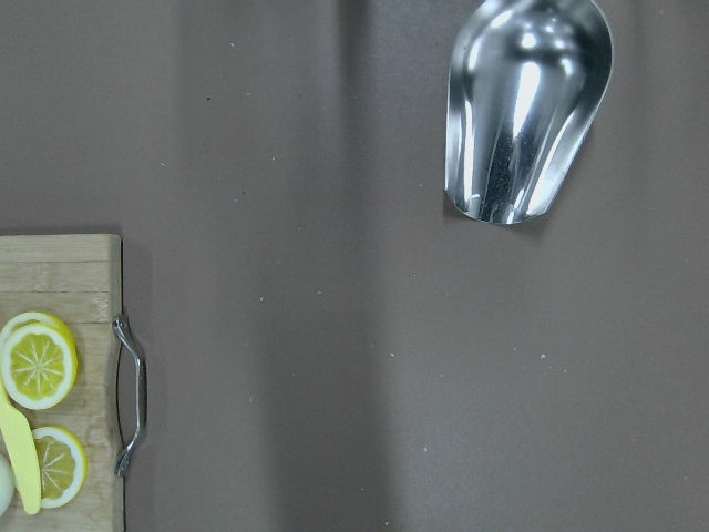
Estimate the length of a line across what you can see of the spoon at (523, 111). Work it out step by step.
True size ≈ 9.2 cm
Opposite edges: (447, 108), (595, 114)
Apparent size = √((595 - 447)² + (114 - 108)²) = 148 px
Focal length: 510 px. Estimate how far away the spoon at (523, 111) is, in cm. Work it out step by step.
Depth = focal length · true size / apparent size = 510 · 9.2 / 148 = 31.7 cm
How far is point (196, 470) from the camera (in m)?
0.379
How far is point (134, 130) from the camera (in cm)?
38.8
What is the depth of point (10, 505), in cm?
37.3
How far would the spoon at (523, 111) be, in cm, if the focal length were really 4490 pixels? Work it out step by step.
Depth = focal length · true size / apparent size = 4490 · 9.2 / 148 = 279.1 cm
